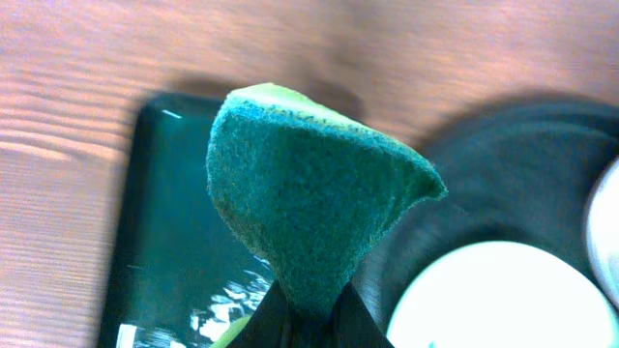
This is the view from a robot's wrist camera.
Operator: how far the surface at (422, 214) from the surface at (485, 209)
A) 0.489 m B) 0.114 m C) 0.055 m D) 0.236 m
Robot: C)
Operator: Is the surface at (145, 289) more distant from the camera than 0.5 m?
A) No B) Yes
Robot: A)
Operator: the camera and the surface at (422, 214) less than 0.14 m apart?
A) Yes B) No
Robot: B)
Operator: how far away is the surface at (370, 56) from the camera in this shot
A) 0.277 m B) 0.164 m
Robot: A)
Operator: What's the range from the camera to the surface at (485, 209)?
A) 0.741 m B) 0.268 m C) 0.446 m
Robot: B)
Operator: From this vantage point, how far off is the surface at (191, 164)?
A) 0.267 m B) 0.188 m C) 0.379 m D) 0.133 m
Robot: A)
